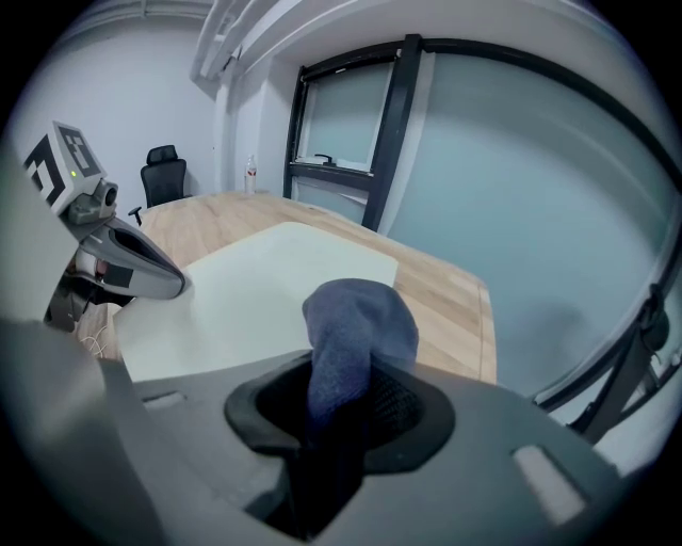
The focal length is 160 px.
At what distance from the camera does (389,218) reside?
900 millimetres

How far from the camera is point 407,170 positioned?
739 millimetres

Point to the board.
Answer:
[257, 283]

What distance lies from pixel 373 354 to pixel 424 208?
2.854 feet

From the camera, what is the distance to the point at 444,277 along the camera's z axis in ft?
1.258

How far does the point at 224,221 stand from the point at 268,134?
105.6 cm

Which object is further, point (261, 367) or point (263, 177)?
point (263, 177)

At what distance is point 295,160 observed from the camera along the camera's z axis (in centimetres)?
119.6

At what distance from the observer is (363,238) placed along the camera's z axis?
1.647ft

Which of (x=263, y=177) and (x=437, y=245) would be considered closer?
(x=437, y=245)

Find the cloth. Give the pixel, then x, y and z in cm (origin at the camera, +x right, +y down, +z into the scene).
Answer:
(357,325), at (1.0, 3.4, 9.6)

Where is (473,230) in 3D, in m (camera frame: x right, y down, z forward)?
(0.628, -0.191, 0.630)

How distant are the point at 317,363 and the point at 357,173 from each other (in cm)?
101.6

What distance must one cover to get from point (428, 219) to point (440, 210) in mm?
75

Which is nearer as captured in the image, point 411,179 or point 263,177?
point 411,179

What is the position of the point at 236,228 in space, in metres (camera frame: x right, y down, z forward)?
(-0.306, -0.122, 0.410)

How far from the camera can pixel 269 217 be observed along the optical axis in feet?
1.744

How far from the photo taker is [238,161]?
4.310ft

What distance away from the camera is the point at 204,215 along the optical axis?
0.470 meters
